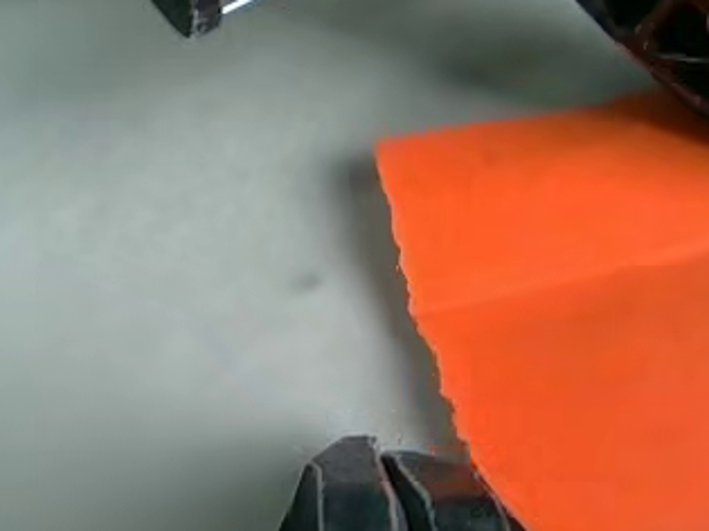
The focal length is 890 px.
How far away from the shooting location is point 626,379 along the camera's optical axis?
10.6cm

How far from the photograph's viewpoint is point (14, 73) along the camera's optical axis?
17.1 centimetres

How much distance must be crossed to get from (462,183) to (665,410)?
1.80 inches

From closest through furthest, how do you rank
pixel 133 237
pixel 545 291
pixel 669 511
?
pixel 669 511
pixel 545 291
pixel 133 237

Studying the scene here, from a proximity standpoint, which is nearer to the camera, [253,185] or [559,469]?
[559,469]

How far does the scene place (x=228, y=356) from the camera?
0.399 ft

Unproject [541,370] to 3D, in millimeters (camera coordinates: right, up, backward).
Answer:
(23, -13, -108)

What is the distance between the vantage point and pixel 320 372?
0.118 metres

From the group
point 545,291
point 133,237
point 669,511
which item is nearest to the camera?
point 669,511

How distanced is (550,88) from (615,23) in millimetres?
22

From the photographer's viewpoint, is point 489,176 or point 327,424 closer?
point 327,424

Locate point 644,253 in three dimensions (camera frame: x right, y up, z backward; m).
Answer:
(0.038, 0.001, -0.119)

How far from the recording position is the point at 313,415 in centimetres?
11.3

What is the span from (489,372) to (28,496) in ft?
0.202

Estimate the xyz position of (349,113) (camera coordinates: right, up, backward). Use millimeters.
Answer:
(-1, 25, -149)

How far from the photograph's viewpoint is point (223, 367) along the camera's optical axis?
120 mm

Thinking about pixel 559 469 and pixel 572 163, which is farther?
pixel 572 163

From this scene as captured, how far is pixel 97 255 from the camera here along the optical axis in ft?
0.451

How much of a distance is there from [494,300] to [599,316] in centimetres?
1.3

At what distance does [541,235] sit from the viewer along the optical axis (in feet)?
0.404

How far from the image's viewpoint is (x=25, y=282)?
0.136 m

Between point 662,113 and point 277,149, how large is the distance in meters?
0.060
